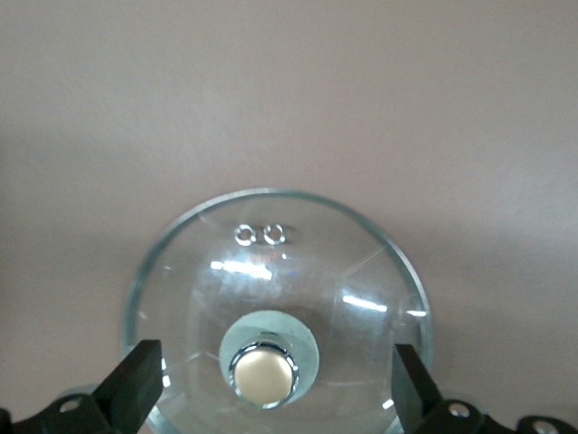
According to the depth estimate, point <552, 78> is 28 cm from the camera.
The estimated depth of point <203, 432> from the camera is 32 cm.
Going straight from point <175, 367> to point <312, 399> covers 11 cm.
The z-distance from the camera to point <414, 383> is 12 cm.
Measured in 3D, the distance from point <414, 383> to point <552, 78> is 27 cm.
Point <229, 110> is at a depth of 30 cm.
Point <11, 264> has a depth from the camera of 32 cm.
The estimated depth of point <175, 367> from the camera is 32 cm.
